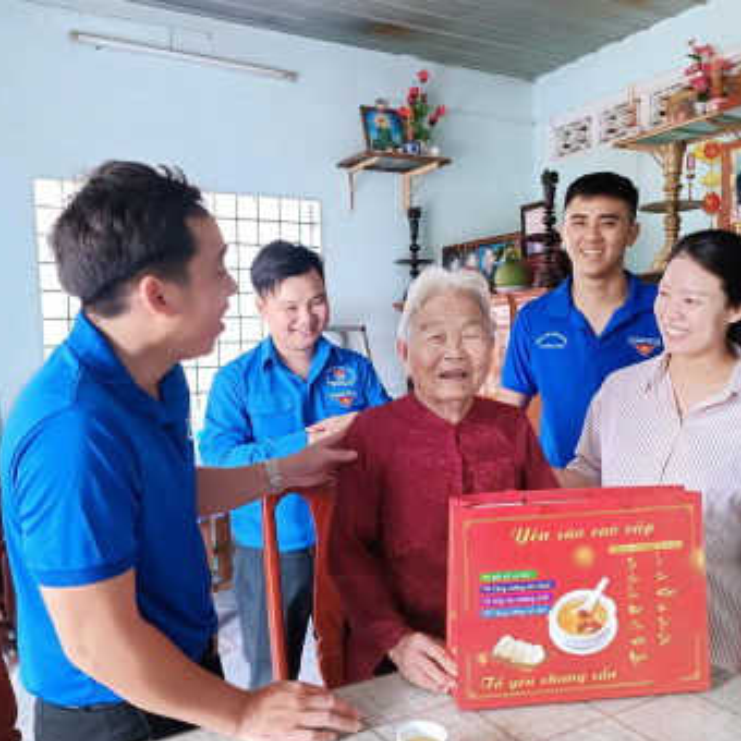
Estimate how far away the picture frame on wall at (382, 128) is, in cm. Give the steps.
Edge pixels: (381, 106), (381, 150)
Physical span: about 29.8 cm
Span in the image = 150 - 106 = 44 px
Focal length: about 700 px
Distance from the camera = focal length * physical span / span in the image = 700 * 29.8 / 44 = 474.1 cm
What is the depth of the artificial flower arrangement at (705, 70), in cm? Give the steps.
Edge pixels: (702, 44), (702, 101)
Physical span: about 31.3 cm
Span in the image = 101 - 44 = 57 px
Distance from the camera = focal length * physical span / span in the image = 700 * 31.3 / 57 = 384.4 cm
